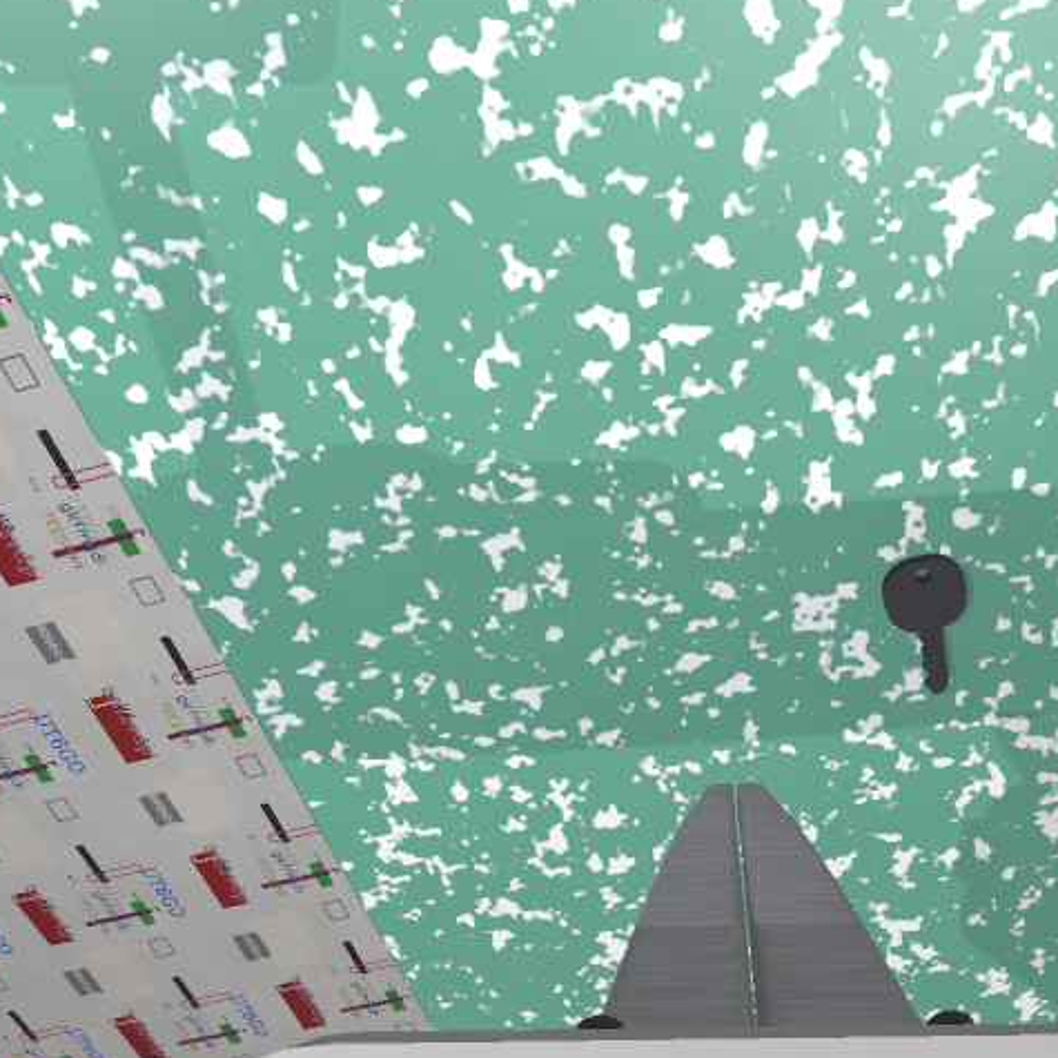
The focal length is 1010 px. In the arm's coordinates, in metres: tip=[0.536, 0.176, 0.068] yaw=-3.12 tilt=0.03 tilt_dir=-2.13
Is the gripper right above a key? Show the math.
Key: at (927, 606)
Spot straight below the gripper: (702, 530)
Gap right in the image ≈ 0.055 m
Gap up in the image ≈ -0.020 m
Image right, in the arm's axes = (cos(yaw), sin(yaw)) = (cos(-3.12), sin(-3.12)) = (-1.000, -0.022)
Image up, in the arm's axes = (-sin(yaw), cos(yaw)) = (0.022, -1.000)
Move = gap right × image right + gap up × image up = 0.055 × (-1.000, -0.022) + (-0.020) × (0.022, -1.000) = (-0.055, 0.019) m
Target = tip + move = (0.536, 0.176) + (-0.055, 0.019) = (0.481, 0.195) m
Length of the move = √((-0.055)² + 0.019²) = 0.058 m
Lined up (within 0.02 m)? 0.058 ≥ 0.02, so no
